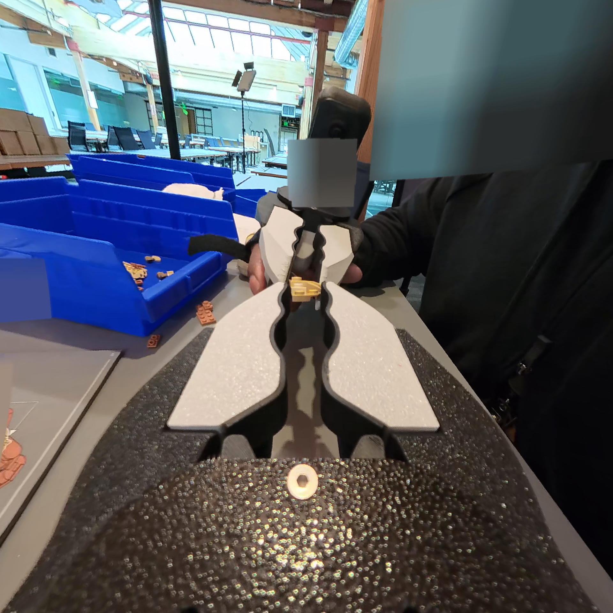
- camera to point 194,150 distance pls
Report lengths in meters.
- 4.712m.
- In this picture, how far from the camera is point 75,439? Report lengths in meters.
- 0.171m.
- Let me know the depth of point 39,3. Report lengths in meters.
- 4.235m.
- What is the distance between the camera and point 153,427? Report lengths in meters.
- 0.062m.
